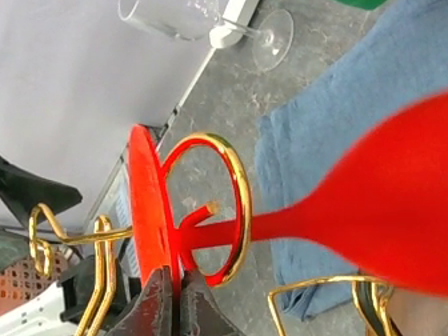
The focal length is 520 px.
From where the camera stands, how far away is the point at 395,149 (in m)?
0.168

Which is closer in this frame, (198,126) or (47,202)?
(47,202)

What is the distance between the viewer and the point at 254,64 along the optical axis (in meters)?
0.632

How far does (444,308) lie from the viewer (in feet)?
1.209

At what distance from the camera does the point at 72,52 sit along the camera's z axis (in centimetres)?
73.9

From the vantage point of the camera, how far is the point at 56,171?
2.909 feet

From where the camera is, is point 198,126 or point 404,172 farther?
point 198,126

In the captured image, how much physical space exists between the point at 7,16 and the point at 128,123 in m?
0.258

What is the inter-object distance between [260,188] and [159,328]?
481mm

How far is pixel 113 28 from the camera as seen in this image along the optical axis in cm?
73.3

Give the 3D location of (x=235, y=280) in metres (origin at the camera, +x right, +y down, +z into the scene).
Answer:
(0.013, 0.129, 0.590)

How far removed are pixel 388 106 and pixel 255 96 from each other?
20.7 cm

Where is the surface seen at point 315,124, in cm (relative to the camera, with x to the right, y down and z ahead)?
(8.5, -3.9, 50.3)

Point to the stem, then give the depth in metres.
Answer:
[271,223], 0.159 metres

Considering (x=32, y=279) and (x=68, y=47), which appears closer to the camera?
(x=68, y=47)

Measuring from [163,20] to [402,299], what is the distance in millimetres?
340

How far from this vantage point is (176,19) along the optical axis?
21.15 inches

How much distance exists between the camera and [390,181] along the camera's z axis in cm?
16.3
